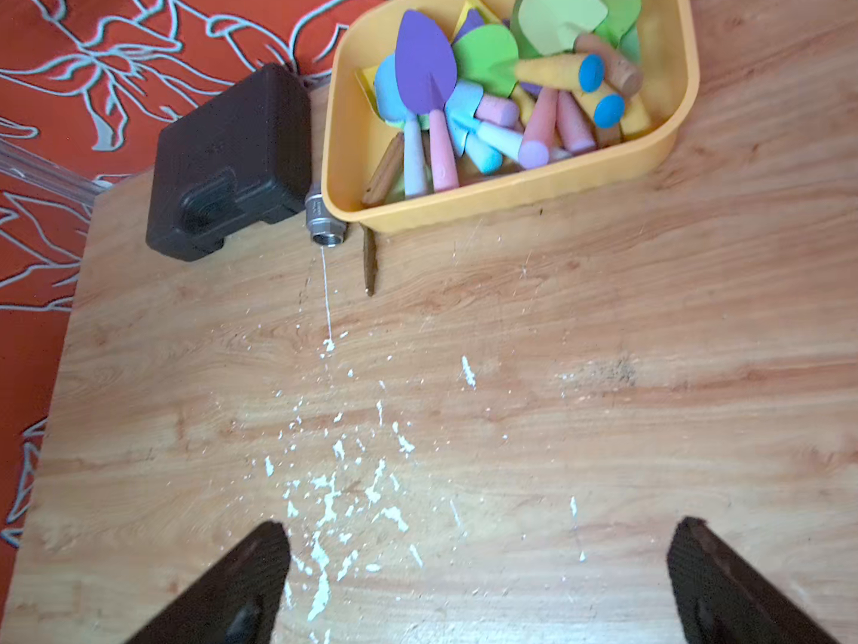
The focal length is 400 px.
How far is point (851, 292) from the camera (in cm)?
28.3
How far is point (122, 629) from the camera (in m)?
0.470
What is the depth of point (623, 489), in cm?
30.7
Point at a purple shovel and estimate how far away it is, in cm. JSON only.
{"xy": [426, 63], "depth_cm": 43.8}
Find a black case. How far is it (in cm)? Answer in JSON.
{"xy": [235, 158], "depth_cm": 50.6}
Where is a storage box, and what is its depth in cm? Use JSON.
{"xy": [358, 136], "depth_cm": 48.0}
